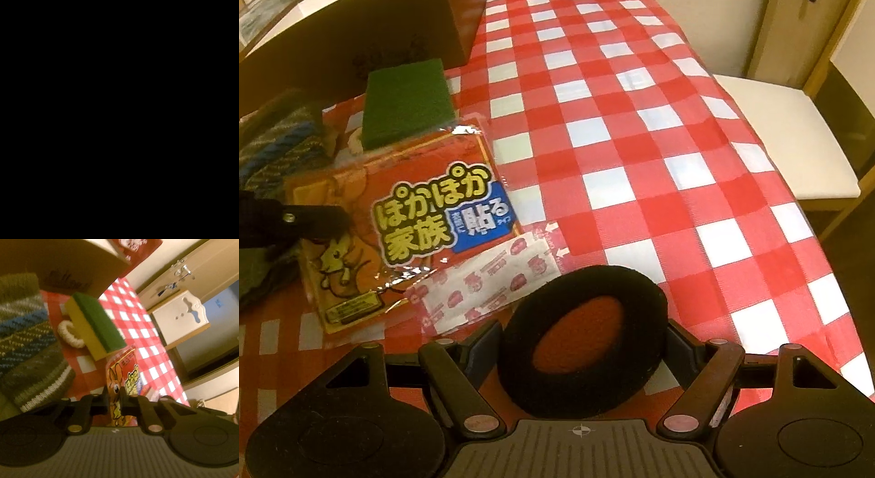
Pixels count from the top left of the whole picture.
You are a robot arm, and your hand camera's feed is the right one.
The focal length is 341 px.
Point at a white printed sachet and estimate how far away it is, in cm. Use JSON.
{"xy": [487, 288], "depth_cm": 17.2}
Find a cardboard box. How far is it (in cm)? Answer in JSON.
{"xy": [353, 19], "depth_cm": 21.0}
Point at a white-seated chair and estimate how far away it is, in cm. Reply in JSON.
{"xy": [809, 120], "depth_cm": 70.4}
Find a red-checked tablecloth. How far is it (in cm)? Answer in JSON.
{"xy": [626, 109], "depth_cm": 24.4}
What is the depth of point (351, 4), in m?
0.196
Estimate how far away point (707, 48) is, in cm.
79.4
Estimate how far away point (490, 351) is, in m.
0.122
